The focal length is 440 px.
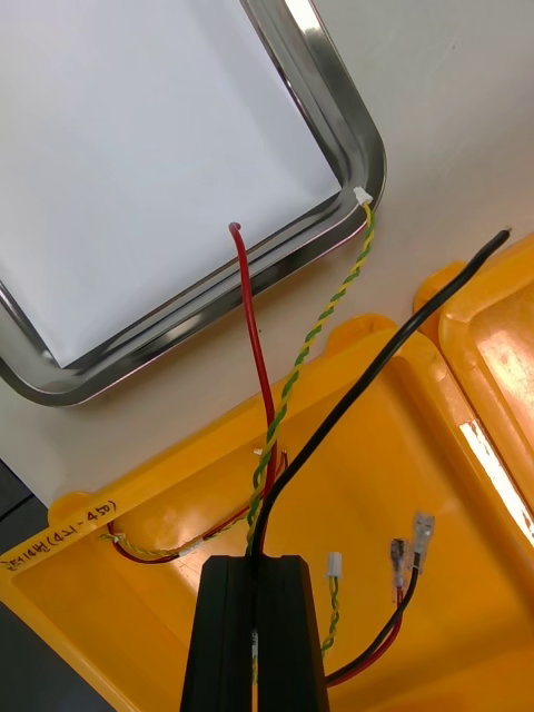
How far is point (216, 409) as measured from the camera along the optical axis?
0.305 meters

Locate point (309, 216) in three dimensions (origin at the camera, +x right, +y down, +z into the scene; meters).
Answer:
(0.030, -0.081, 0.256)

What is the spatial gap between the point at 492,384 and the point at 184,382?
187mm

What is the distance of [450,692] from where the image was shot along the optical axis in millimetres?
362

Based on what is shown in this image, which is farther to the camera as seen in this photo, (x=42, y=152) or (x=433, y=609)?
(x=433, y=609)

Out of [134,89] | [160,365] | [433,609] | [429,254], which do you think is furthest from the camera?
[433,609]

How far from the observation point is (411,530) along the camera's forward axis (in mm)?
326

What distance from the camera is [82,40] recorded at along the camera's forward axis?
23.5cm

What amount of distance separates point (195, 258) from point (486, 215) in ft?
0.576

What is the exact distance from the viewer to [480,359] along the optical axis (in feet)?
0.718

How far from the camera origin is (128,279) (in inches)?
10.80

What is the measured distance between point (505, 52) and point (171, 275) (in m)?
0.220

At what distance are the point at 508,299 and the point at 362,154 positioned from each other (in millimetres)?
132

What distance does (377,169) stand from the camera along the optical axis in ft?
0.733

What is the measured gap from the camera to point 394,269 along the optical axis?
27.0 centimetres

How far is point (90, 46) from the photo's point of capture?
0.236 metres

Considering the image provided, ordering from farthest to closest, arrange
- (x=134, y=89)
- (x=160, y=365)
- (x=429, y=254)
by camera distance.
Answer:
1. (x=160, y=365)
2. (x=429, y=254)
3. (x=134, y=89)

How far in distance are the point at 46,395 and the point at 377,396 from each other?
0.213 meters

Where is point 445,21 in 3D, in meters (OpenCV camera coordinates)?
(0.099, -0.176, 0.229)

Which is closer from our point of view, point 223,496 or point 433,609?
point 223,496

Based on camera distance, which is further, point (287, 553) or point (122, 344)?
point (287, 553)

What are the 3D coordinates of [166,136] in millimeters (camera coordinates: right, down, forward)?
(-52, -125, 249)

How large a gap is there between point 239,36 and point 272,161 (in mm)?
65
